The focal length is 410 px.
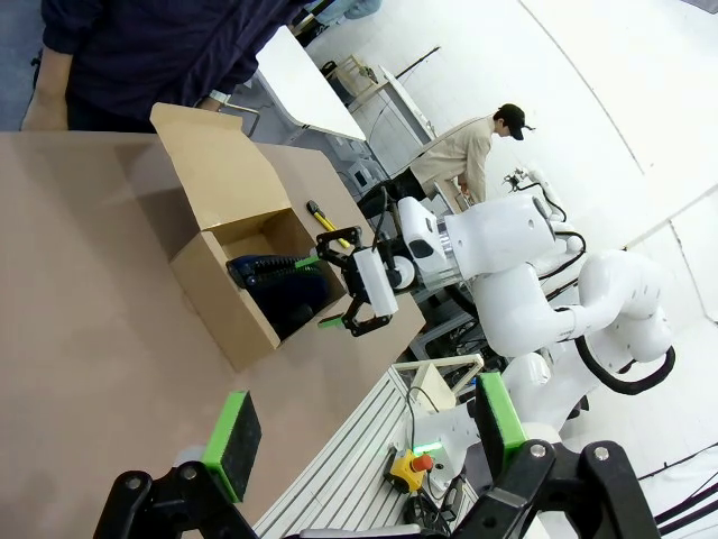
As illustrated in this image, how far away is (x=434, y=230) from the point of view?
1.634 feet

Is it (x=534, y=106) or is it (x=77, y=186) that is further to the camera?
(x=534, y=106)

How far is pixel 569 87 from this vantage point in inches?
134.26

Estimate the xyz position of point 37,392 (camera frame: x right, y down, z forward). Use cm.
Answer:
(-31.9, 11.6, 30.1)

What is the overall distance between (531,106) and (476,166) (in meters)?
1.722

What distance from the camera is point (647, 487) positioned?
2.038m

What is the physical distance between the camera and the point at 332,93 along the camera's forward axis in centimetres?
159.0

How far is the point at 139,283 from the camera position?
18.67 inches

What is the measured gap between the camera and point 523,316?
517mm

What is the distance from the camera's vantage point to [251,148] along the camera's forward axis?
0.682 metres

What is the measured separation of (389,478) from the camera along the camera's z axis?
0.878m

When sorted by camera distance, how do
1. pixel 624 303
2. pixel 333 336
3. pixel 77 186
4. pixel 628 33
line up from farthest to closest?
pixel 628 33, pixel 333 336, pixel 624 303, pixel 77 186

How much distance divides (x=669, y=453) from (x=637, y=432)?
1.532 ft

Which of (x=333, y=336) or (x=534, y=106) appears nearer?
(x=333, y=336)

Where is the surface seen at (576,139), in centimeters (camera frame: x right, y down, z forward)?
(217.6, -136.2, 353.6)

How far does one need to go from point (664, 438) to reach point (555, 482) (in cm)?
350.5

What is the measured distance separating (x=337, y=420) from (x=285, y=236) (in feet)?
1.106

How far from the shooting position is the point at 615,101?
10.649 ft

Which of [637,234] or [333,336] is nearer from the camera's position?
[333,336]

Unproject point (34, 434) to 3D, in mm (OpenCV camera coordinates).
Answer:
(-311, 151, 278)

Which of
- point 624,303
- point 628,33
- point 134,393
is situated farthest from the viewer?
point 628,33

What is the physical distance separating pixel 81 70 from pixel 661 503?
11.022 ft

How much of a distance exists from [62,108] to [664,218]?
4.588m
